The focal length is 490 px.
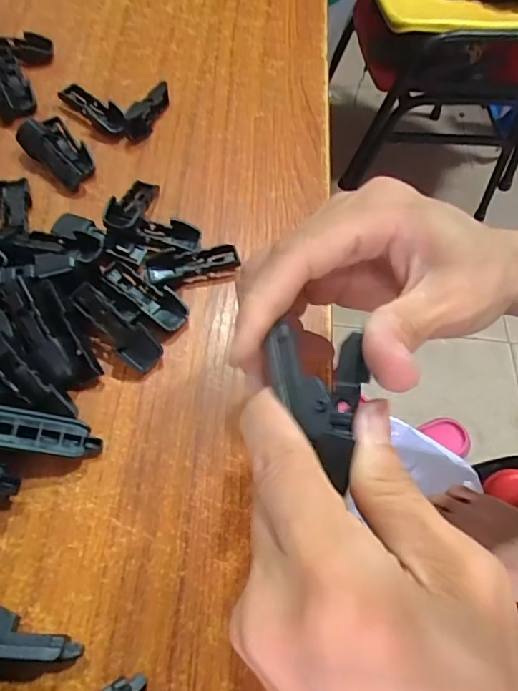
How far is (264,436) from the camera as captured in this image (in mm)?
136

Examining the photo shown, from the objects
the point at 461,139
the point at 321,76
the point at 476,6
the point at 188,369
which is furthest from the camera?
the point at 461,139

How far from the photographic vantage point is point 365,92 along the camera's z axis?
125.9 cm

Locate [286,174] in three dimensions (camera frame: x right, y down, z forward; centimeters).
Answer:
(1.7, -10.8, 30.8)

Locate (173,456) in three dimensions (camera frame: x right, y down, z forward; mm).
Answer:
(-39, 51, 222)

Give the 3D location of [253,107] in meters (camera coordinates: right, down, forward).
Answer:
(-0.004, -0.165, 0.336)

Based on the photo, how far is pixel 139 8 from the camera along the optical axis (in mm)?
379

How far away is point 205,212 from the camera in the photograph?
0.953 ft

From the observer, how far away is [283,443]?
132mm

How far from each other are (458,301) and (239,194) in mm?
175

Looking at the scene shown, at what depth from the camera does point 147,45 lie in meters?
0.358

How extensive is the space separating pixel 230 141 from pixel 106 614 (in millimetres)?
274

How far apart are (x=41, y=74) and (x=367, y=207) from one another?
0.288 meters

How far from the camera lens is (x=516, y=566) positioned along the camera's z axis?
0.362 meters

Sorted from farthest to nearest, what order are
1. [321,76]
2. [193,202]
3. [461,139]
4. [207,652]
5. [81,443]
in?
[461,139]
[321,76]
[193,202]
[81,443]
[207,652]

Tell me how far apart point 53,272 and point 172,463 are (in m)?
0.106

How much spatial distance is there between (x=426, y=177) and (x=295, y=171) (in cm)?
100.9

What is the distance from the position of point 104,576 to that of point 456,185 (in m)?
1.261

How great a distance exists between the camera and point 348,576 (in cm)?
10.1

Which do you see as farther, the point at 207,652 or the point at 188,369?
the point at 188,369

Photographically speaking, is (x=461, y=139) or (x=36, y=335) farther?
(x=461, y=139)

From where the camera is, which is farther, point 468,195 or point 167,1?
point 468,195

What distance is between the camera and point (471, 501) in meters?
0.409
